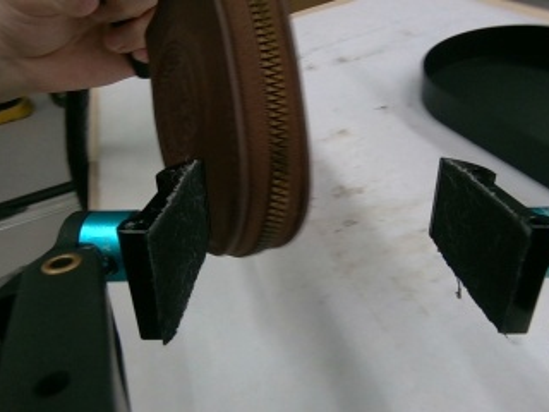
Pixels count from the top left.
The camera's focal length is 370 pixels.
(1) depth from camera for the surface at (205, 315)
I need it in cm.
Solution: 21.4 cm
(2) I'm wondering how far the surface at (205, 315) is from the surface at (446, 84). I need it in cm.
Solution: 29.4 cm
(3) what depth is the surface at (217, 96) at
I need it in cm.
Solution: 11.7 cm
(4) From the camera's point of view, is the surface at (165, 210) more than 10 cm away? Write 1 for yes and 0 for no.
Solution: 0
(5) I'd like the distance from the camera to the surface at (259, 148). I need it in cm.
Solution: 11.2 cm
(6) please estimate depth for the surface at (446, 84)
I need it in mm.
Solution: 339 mm
